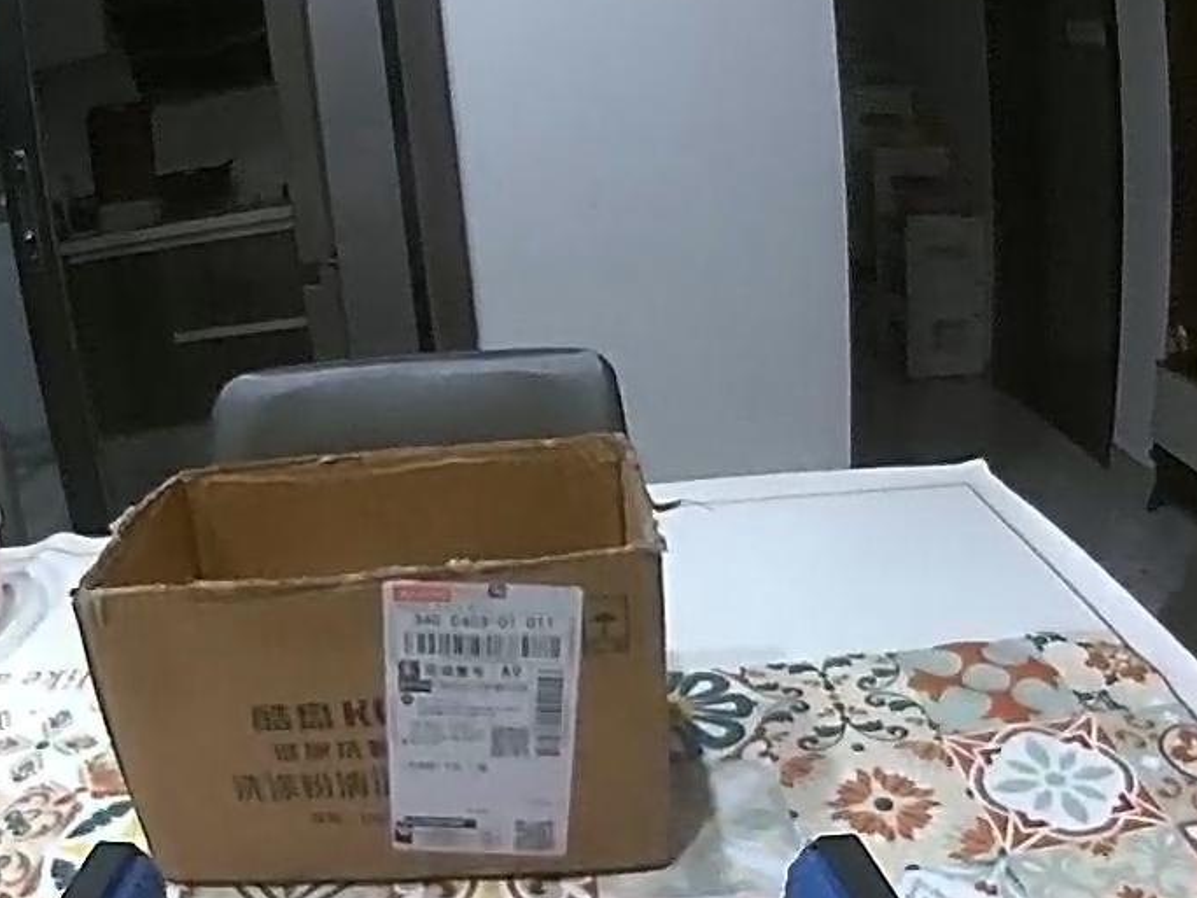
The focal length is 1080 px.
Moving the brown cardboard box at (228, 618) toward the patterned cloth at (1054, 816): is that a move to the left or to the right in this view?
Right
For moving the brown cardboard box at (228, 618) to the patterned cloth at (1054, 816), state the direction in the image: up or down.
Down
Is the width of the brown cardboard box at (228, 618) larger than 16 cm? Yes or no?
Yes
